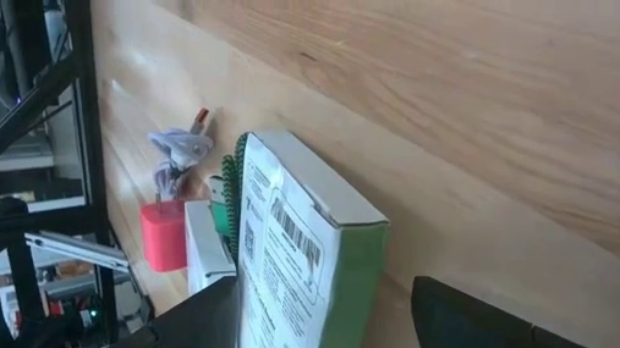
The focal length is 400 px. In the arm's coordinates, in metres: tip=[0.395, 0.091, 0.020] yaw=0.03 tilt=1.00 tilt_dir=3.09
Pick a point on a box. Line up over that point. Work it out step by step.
Box: pixel (287, 281)
Where the gripper would land: (326, 289)
Offset right in the picture ≈ -0.019 m
Offset up in the picture ≈ -0.005 m (as if seen from straight overhead; perspective puts the point's pixel above the landing spot)
Picture right, in the arm's axes = (cos(yaw), sin(yaw)) = (cos(0.03), sin(0.03)) = (1.000, 0.030)
Picture up, in the arm's axes = (-sin(yaw), cos(yaw)) = (-0.030, 1.000)
Move = offset right · picture right + offset up · picture up = -0.019 · (1.000, 0.030) + (-0.005) · (-0.030, 1.000) = (-0.019, -0.006) m
Target = tip + move = (0.395, 0.091) + (-0.019, -0.006) = (0.376, 0.085) m
Length of the move = √((-0.019)² + (-0.006)²) = 0.01992 m
Already lined up (within 0.02 m)? 0.01992 < 0.02, so yes
